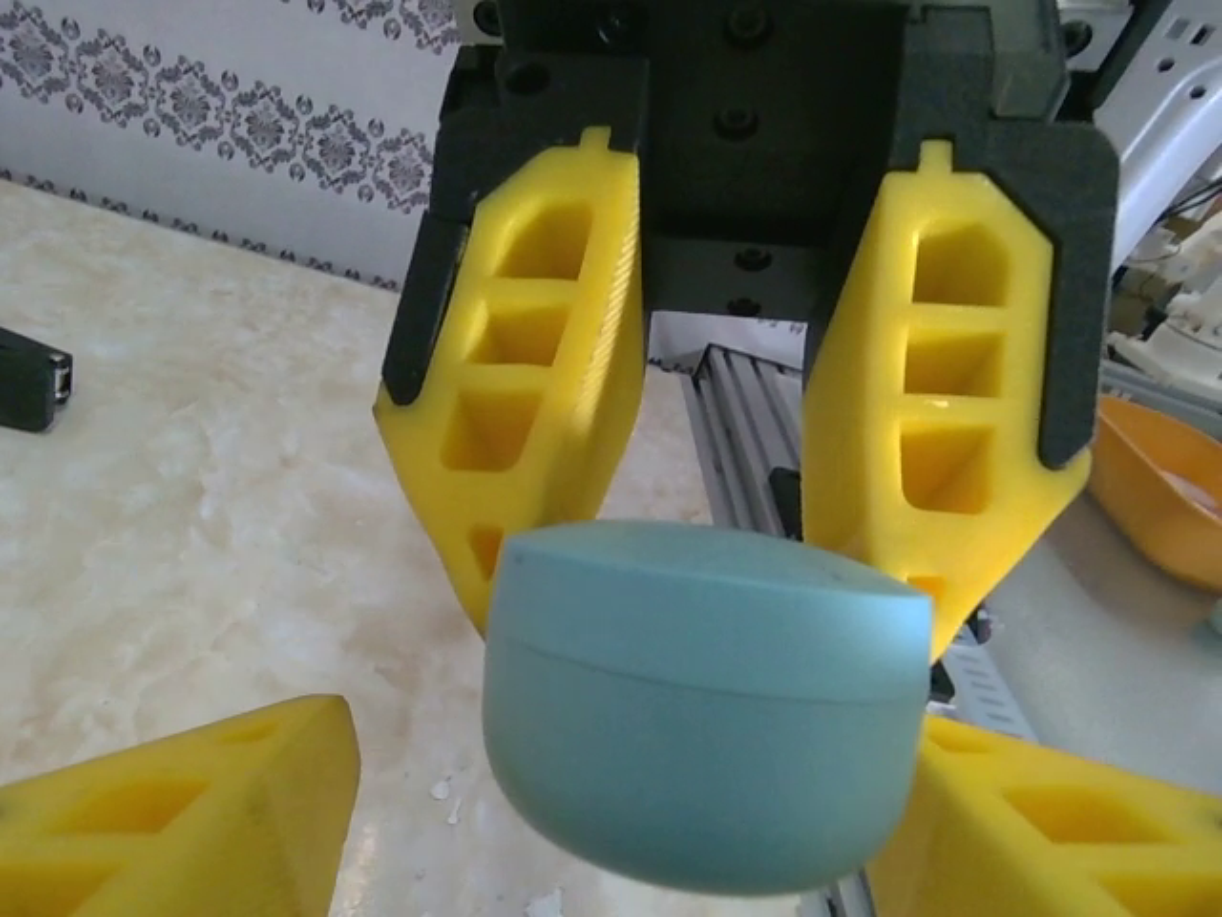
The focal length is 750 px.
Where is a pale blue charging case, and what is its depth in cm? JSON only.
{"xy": [707, 726], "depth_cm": 5.3}
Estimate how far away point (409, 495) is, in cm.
9.2
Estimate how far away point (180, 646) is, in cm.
29.4
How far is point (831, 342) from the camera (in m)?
0.103
